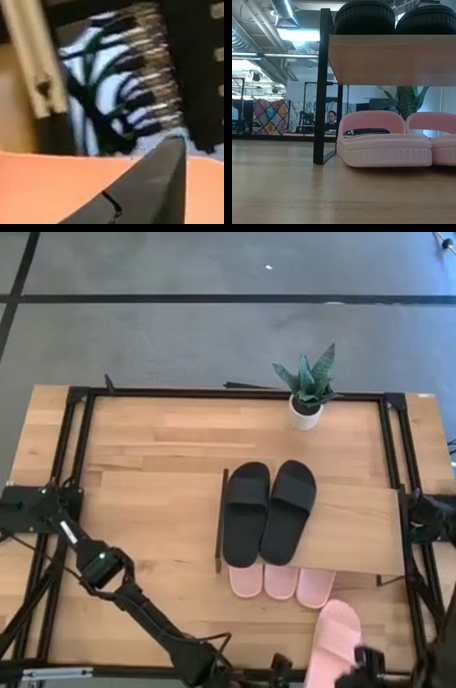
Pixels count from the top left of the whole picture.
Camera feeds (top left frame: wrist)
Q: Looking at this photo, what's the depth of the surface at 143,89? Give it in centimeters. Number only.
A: 44.3
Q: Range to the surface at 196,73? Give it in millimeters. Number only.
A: 418
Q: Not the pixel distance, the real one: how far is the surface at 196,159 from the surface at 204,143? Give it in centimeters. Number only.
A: 26.7
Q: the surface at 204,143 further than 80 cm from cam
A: no
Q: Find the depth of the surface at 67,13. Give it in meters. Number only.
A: 0.373
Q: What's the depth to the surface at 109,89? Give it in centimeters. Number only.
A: 44.8
